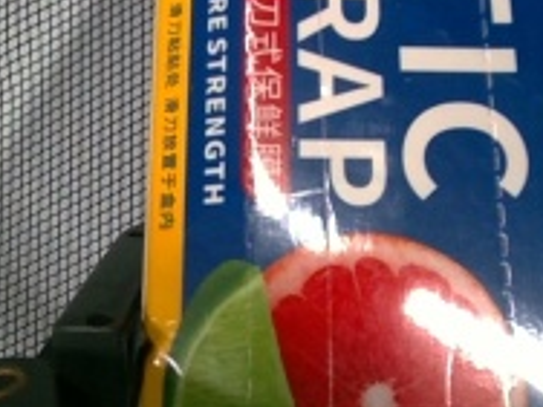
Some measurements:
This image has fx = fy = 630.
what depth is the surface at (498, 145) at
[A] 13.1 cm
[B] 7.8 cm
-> [B] 7.8 cm
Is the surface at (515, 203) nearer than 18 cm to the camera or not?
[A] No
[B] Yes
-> [B] Yes
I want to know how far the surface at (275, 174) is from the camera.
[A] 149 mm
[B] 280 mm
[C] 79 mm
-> [C] 79 mm
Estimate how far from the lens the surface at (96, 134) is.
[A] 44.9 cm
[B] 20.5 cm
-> [B] 20.5 cm
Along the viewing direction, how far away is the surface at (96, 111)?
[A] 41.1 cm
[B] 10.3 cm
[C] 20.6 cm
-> [C] 20.6 cm
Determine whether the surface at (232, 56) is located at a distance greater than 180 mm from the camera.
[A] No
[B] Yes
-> [A] No
